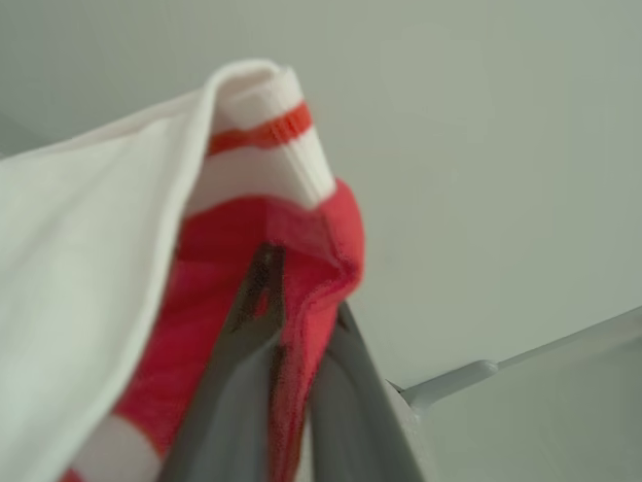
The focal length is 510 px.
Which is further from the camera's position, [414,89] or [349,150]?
[349,150]

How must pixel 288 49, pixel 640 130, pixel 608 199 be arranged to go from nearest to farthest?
pixel 288 49 < pixel 640 130 < pixel 608 199

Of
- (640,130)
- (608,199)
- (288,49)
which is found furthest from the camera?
(608,199)

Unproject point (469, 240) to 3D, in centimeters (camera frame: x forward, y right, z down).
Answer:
(65.0, 18.3, -0.1)

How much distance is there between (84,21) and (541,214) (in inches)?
21.22

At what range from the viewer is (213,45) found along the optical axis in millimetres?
459

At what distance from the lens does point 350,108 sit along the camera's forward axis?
0.51 meters

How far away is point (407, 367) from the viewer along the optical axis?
864 mm

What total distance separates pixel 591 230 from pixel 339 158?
32.3cm

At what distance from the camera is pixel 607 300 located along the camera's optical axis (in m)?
0.69

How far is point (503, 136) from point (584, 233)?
19.1cm

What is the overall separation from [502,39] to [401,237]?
261mm

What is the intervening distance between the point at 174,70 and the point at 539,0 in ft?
1.10

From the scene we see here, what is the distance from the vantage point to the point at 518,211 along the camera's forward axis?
61.5cm

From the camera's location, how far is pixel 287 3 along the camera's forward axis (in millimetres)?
433

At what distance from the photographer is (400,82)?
490 mm

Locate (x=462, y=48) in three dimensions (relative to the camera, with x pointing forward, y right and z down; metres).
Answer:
(0.467, 0.129, -0.176)

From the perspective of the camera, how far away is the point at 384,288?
28.17 inches

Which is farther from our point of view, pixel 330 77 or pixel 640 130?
pixel 640 130

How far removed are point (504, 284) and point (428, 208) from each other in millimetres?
181

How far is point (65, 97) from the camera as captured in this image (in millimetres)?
496

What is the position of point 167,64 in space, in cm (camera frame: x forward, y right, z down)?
(47.2, -14.9, -17.2)

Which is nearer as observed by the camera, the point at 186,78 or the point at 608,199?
the point at 186,78
